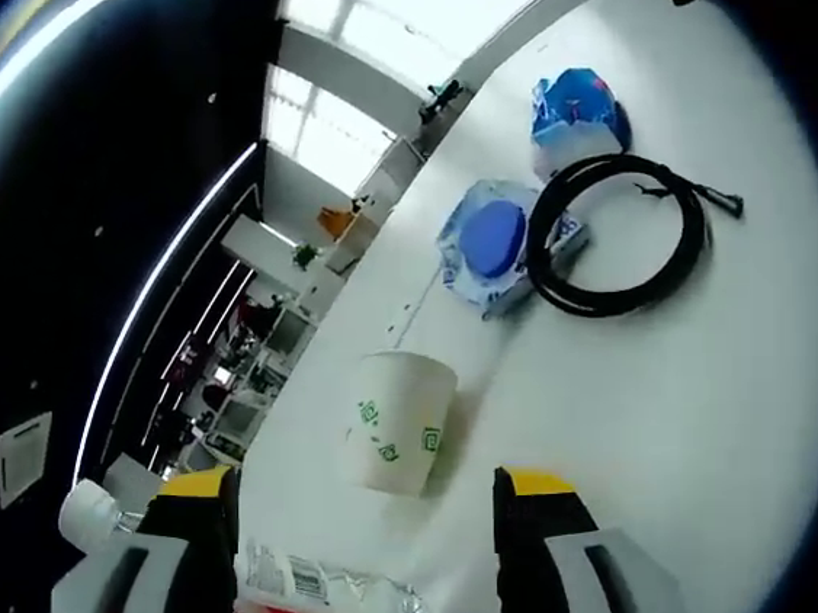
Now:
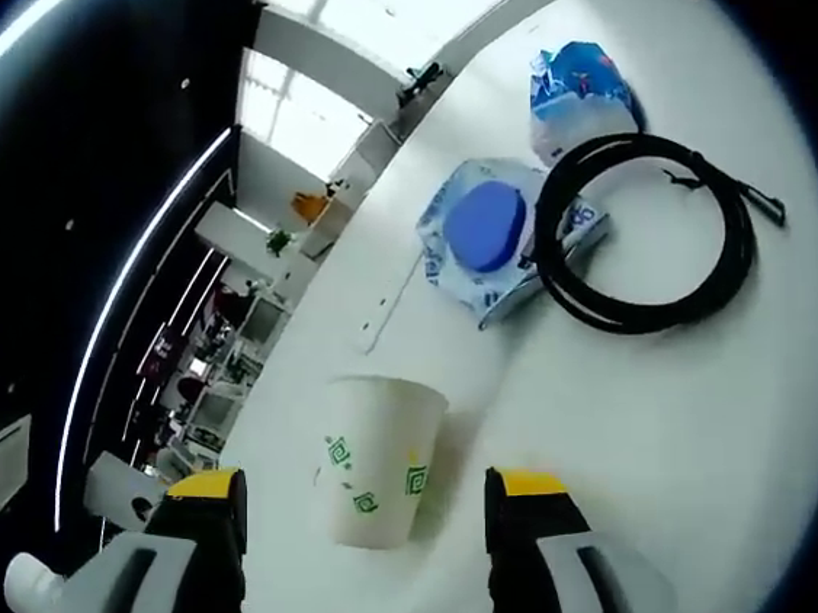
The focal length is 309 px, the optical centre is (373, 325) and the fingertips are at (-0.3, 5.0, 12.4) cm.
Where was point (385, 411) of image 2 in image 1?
[406, 379]
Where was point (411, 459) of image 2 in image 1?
[427, 421]
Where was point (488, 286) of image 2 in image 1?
[492, 288]
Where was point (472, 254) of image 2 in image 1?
[481, 262]
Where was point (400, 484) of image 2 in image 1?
[417, 440]
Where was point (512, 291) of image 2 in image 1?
[509, 289]
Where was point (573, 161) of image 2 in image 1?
[561, 182]
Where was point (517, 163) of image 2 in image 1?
[518, 184]
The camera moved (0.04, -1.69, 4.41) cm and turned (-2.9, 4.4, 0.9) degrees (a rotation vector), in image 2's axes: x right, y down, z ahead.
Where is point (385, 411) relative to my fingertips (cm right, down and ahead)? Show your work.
In image 1: (406, 379)
Lens distortion: small
Without the rotation = (406, 379) rotated by (2.9, -4.4, -0.9) degrees = (383, 362)
Shift in y = 362 - 411 = -49 px
Pixels from centre = 362 - 325 = 37 px
Depth = (focal length · move down - pixels from centre · move ahead) / shift = (309 · (-1.69) - 37 · 4.41) / (-49) = (-522.21 - 163.17) / (-49) = -685.38 / (-49) = 14.0 cm
Right of the camera = (x - centre x) · depth / focal length = (385 - 373) · 14.0 / 309 = 0.5 cm
Down from the camera = (y - centre y) · depth / focal length = (411 - 325) · 14.0 / 309 = 3.9 cm
From the fingertips = (right, down, depth) - fingertips = (0.5, 3.9, 14.0) - (-0.3, 5.0, 12.4) = (0.8, -1.1, 1.6) cm
Is that point where the fingertips would close? no
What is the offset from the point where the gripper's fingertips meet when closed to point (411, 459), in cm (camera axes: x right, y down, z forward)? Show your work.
In image 1: (427, 421)
Lens distortion: too large to triangulate
Depth by eye ≈ 13.5 cm
Right of the camera ≈ 1.8 cm
Down from the camera ≈ 6.3 cm
From the fingertips = (right, down, depth) - fingertips = (1.8, 6.3, 13.5) - (-0.3, 5.0, 12.4) = (2.1, 1.3, 1.1) cm
Is that point where the fingertips would close? maybe
